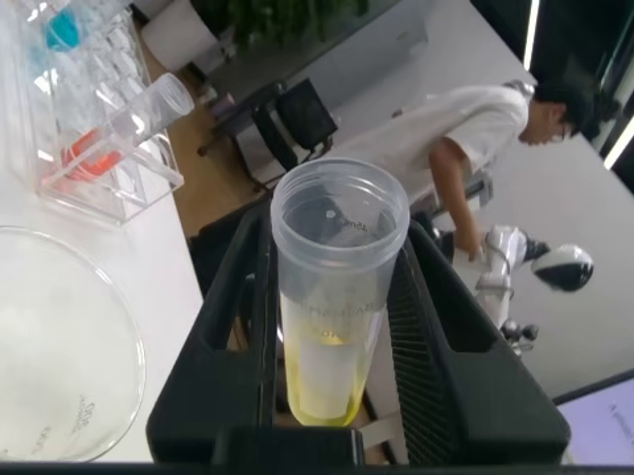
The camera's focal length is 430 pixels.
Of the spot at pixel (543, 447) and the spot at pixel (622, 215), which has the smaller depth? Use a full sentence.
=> For the spot at pixel (543, 447) versus the spot at pixel (622, 215), closer to the camera is the spot at pixel (543, 447).
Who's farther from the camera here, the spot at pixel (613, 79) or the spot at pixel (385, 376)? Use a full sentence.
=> Of the spot at pixel (613, 79) and the spot at pixel (385, 376), the more distant from the viewpoint is the spot at pixel (613, 79).
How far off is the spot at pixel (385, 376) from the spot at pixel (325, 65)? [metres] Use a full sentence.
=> In the real scene, the spot at pixel (325, 65) and the spot at pixel (385, 376) are separated by 2.37 metres, point to point.
